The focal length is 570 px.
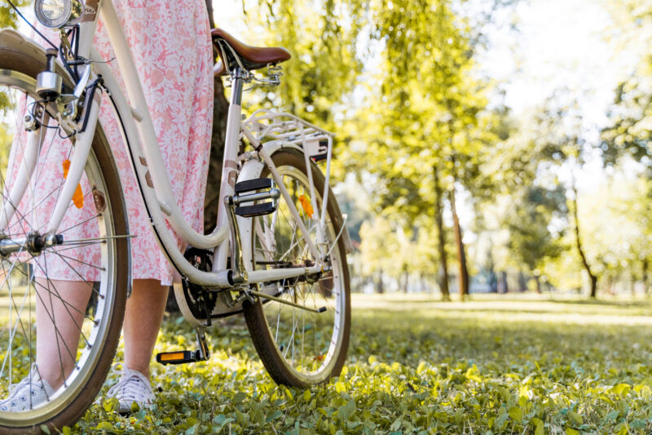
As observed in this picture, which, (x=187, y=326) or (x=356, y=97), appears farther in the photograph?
(x=356, y=97)

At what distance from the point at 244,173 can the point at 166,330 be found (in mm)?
2340

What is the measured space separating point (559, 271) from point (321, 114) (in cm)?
3329

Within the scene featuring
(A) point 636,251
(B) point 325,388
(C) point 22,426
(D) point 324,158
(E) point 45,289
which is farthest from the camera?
(A) point 636,251

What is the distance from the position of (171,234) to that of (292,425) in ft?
2.15

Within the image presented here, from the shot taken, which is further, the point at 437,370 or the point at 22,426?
the point at 437,370

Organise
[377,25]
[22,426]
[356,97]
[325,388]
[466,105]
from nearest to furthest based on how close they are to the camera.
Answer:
[22,426] → [325,388] → [377,25] → [356,97] → [466,105]

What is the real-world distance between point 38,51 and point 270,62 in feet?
3.11

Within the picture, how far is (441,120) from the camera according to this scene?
584 inches

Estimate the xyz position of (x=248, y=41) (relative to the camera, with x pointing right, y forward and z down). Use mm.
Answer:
(-1120, 8156, -2533)

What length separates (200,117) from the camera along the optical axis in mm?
2039

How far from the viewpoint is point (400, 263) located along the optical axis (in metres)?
39.9

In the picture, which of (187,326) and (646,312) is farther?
(646,312)

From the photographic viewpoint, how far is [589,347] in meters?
4.54

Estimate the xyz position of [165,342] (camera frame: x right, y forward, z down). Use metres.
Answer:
(-1.03, 3.64, 0.80)

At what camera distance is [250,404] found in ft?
5.78

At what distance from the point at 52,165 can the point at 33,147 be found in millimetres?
119

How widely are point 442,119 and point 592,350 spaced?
11.2 metres

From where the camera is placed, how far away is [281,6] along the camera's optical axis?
213 inches

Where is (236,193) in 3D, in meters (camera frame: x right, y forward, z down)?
(-0.32, 2.00, -0.09)

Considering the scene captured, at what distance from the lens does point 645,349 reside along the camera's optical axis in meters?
4.48

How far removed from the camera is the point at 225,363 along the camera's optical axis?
3.01 metres

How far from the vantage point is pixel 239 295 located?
1937 millimetres
